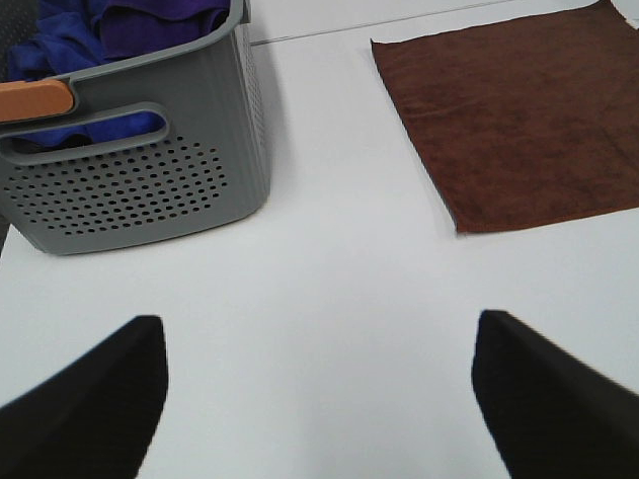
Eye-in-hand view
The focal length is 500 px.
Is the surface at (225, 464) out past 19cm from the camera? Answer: yes
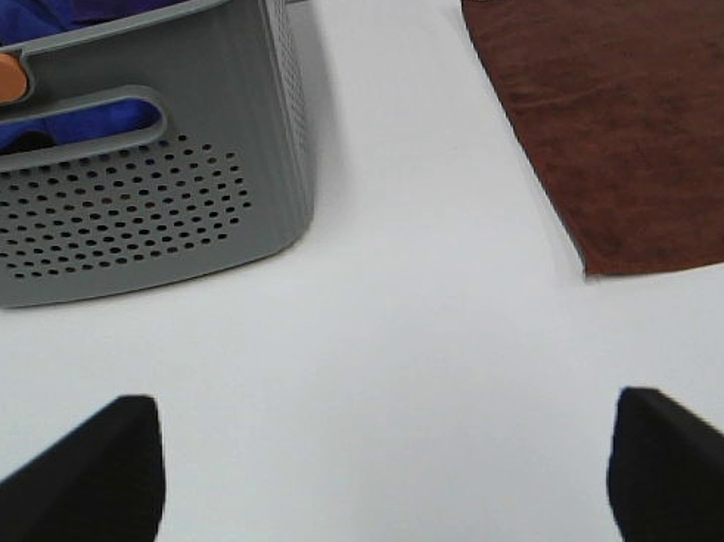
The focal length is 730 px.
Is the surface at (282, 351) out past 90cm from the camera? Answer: no
